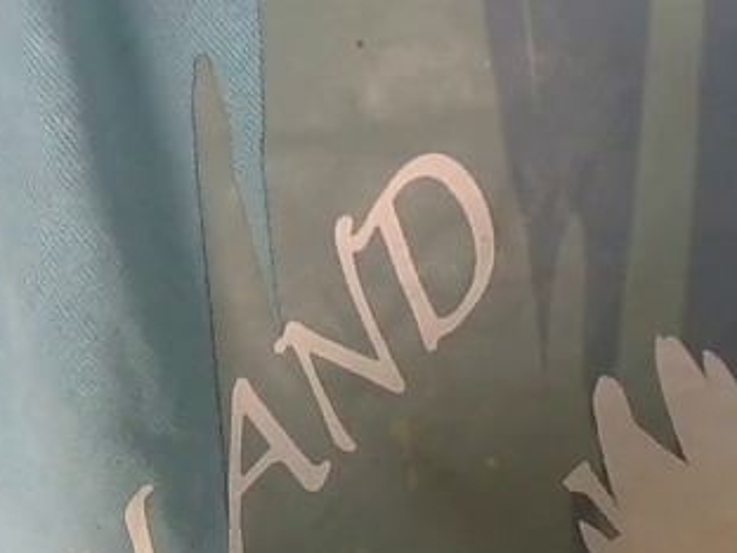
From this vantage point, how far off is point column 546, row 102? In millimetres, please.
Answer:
87 millimetres
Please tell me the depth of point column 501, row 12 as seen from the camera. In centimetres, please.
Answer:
8.7 centimetres
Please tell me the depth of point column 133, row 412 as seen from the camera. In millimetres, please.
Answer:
102 millimetres
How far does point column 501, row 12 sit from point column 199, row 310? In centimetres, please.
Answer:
4.5 centimetres
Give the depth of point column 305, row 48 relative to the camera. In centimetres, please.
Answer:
9.5 centimetres
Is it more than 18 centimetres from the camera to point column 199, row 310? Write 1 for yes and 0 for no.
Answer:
0
